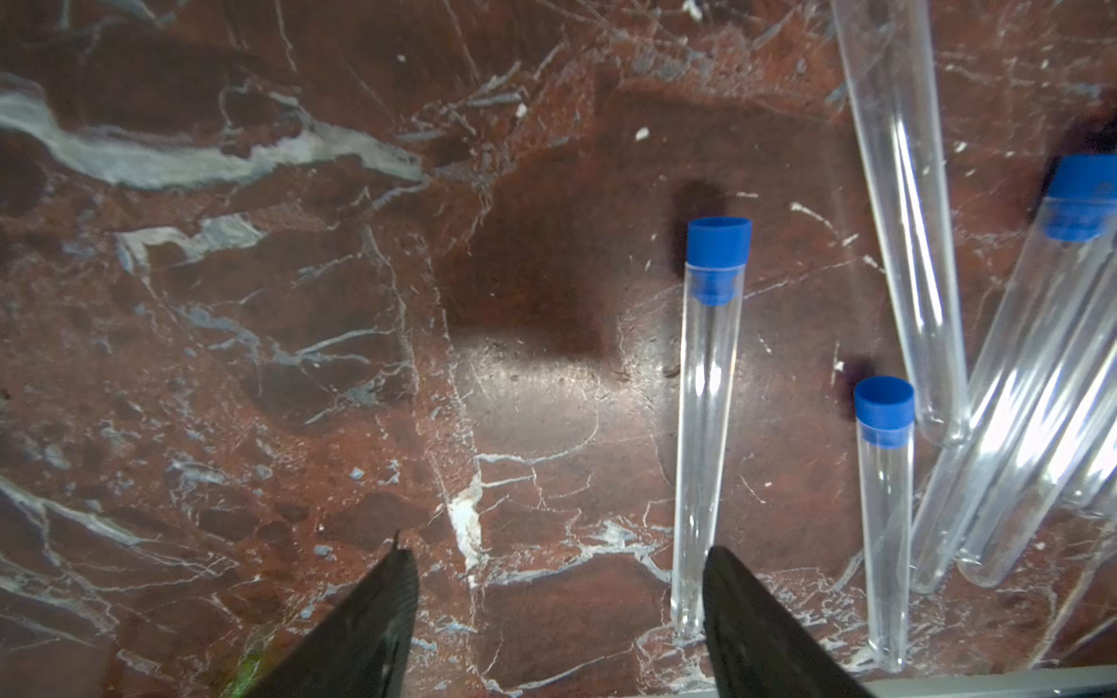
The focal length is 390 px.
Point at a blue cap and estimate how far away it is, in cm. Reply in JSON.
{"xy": [882, 394], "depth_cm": 12.7}
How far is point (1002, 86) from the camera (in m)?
0.101
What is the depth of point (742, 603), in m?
0.073
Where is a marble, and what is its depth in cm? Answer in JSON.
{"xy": [343, 216], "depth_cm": 10.1}
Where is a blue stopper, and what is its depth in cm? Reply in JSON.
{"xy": [719, 238], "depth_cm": 9.7}
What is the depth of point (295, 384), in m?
0.118
